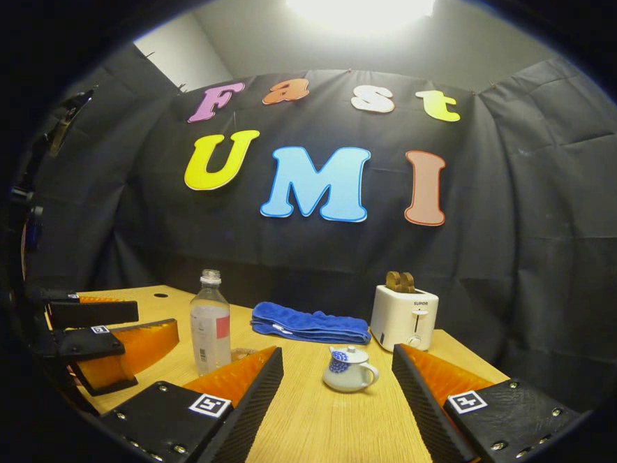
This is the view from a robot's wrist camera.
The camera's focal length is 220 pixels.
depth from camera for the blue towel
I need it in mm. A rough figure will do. 555 mm
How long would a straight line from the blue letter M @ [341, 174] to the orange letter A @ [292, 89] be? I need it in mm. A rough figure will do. 615 mm
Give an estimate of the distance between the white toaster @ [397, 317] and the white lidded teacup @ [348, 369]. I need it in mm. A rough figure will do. 213 mm
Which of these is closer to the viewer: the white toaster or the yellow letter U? The white toaster
